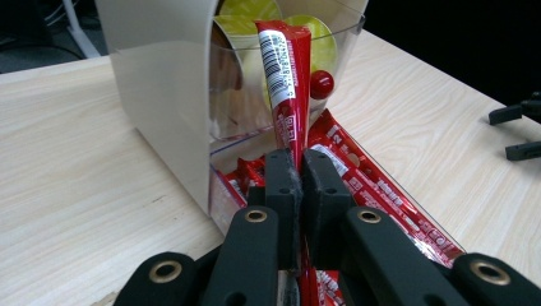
**For the point at <352, 249> and the point at <241, 38>, which is farther from the camera? Use a full sentence.**
Of the point at <352, 249> and the point at <241, 38>, the one farther from the camera is the point at <241, 38>.

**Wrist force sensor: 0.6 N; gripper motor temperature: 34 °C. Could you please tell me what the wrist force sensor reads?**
0.6 N

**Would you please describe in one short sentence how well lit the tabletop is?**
The tabletop is brightly lit.

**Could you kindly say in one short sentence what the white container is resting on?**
The white container is on a light wood-grain table.

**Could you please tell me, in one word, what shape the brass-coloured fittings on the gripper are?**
Round

**If I drew a straight line from the red snack stick near <287, 82> to the point at <389, 181>, how long would it be, in m? Use a full sentence.**
Taking depth into account, the red snack stick near <287, 82> and the point at <389, 181> are 0.153 metres apart.

**Am I right that the point at <251, 105> is closer to the camera than the red snack stick near <287, 82>, or not?**
no

